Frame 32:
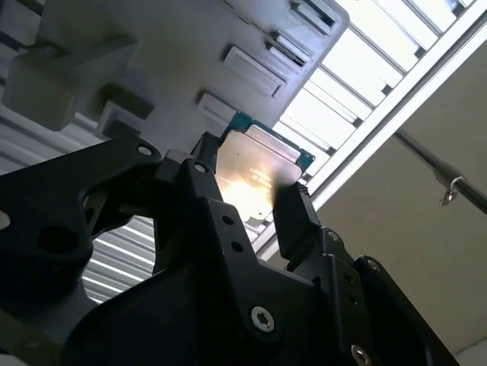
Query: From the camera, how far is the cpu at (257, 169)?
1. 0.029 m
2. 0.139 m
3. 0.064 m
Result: 2.
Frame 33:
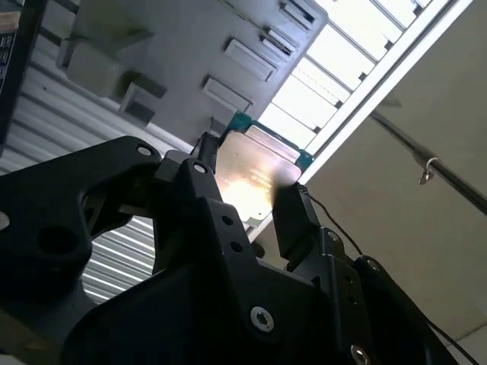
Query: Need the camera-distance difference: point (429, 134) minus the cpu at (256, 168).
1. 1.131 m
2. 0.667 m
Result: 1.
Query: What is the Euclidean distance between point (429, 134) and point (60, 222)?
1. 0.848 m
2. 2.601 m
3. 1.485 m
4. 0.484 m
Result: 3.
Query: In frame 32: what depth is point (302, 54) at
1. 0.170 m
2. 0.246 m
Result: 2.
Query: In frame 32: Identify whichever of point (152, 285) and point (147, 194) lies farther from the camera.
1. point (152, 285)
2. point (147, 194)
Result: 2.
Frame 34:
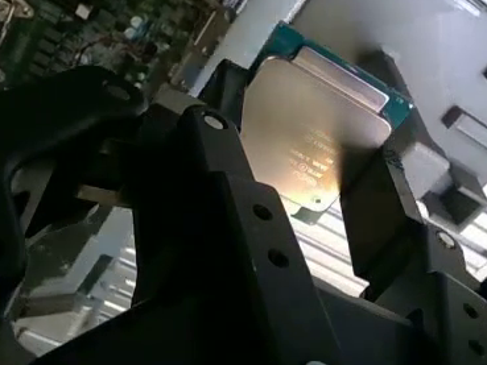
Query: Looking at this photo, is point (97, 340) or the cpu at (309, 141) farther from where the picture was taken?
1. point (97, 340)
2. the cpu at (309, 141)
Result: 2.
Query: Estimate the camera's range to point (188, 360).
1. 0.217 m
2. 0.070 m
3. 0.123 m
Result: 2.
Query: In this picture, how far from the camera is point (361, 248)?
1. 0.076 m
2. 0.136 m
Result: 2.
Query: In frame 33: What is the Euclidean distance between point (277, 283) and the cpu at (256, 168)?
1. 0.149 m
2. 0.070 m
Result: 2.
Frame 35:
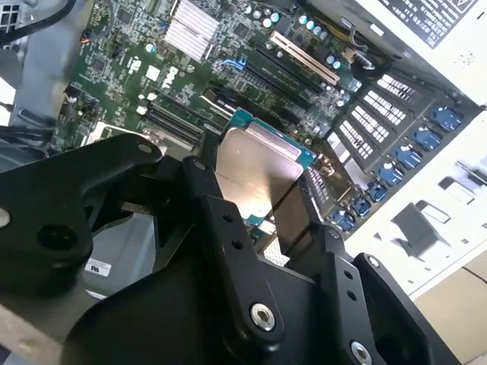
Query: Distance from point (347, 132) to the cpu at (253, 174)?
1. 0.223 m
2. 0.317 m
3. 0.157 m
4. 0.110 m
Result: 1.
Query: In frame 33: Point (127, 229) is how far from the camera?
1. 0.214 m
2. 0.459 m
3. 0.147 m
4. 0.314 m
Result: 2.
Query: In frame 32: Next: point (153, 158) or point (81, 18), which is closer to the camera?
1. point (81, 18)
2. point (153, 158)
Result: 2.
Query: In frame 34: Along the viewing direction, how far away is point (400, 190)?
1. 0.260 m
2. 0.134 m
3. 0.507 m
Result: 2.
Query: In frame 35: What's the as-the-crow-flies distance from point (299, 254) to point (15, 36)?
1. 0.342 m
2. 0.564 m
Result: 1.
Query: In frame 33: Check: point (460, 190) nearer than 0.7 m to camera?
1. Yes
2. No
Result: 1.
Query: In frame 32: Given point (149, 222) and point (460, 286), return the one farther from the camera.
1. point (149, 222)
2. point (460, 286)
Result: 2.
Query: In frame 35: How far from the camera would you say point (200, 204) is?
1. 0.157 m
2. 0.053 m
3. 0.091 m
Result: 3.
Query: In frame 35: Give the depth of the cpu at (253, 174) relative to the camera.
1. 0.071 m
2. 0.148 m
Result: 2.
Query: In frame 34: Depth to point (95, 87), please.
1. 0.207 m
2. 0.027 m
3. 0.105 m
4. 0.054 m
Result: 3.
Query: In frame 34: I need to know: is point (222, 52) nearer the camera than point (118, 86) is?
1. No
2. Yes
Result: 1.
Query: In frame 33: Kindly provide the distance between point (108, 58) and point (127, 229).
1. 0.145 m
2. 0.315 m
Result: 2.
